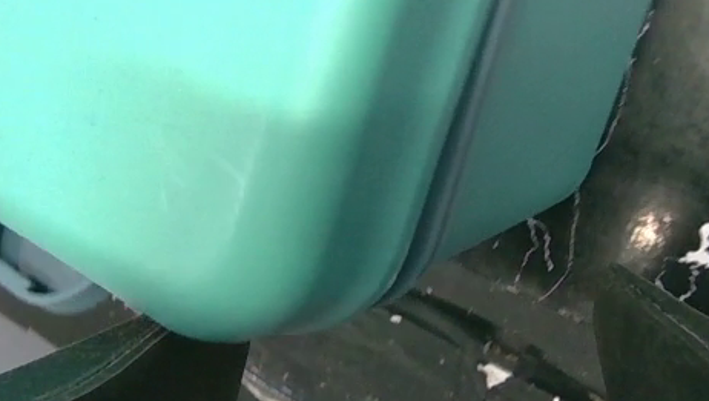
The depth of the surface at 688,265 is 8.1 inches.
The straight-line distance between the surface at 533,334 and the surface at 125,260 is 7.0 inches.
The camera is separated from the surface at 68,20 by 4.1 inches.
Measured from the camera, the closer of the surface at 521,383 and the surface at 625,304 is the surface at 625,304.
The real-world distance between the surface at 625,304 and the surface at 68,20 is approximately 4.2 inches.
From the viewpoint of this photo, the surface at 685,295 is 8.2 inches away.
